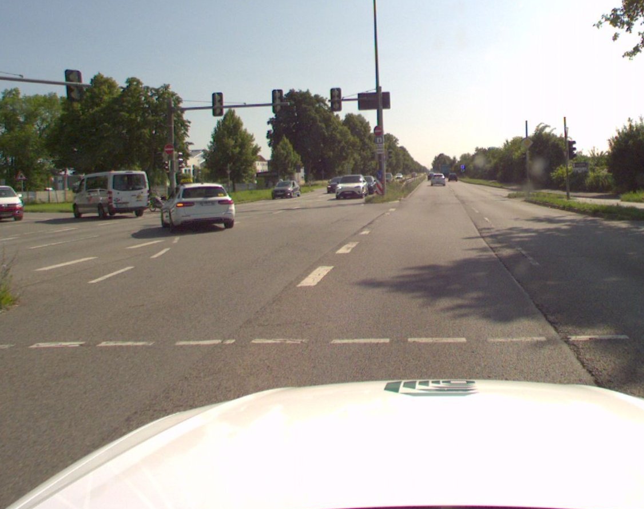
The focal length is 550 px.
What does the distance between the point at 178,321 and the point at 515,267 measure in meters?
4.81

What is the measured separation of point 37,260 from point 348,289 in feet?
27.9

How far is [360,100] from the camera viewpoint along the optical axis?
31964 mm

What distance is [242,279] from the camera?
28.2 feet

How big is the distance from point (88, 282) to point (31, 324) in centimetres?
255

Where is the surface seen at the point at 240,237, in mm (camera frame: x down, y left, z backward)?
(-503, 1985, -15039)

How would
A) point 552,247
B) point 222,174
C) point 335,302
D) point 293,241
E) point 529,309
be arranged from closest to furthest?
point 529,309 → point 335,302 → point 552,247 → point 293,241 → point 222,174

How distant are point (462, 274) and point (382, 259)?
2.05 m

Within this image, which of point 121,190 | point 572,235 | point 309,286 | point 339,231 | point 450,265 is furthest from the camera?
point 121,190

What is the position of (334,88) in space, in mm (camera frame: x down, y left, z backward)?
(-9605, -811, -32048)

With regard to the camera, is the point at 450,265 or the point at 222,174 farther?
the point at 222,174

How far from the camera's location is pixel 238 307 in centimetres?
688

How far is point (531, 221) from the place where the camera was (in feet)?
49.2

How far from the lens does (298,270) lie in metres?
8.99

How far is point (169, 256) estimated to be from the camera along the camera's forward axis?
11877 mm

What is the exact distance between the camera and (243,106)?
107 ft

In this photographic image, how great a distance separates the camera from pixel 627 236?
1103 cm

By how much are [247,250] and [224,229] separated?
20.5 ft

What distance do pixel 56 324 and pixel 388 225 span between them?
34.6 ft

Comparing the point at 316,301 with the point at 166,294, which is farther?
the point at 166,294

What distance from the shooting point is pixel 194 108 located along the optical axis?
109 feet

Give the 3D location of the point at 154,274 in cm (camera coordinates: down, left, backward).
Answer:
(26, 261, -975)

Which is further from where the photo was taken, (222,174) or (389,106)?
(222,174)
